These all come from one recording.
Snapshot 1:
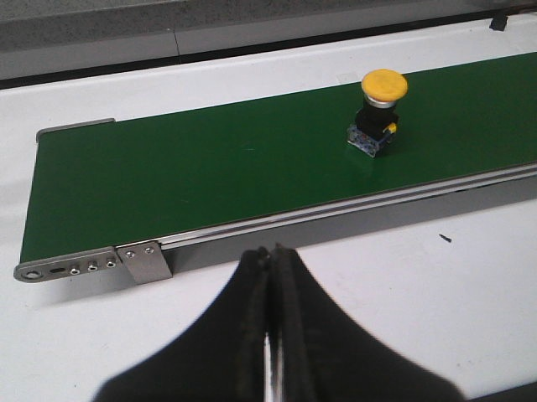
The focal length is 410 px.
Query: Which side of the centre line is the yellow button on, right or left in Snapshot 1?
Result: Right
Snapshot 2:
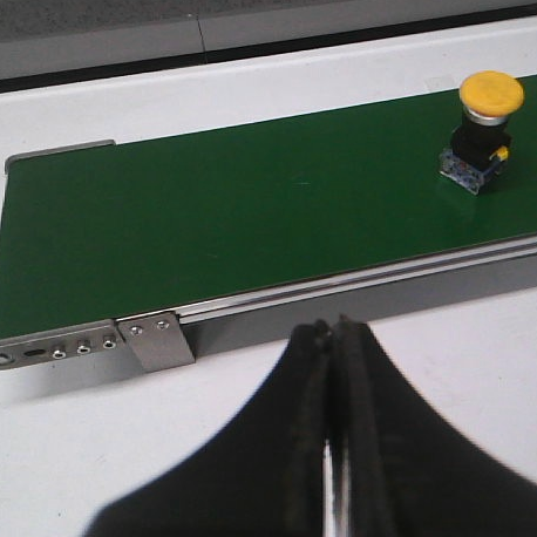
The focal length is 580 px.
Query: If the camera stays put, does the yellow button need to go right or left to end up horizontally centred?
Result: Left
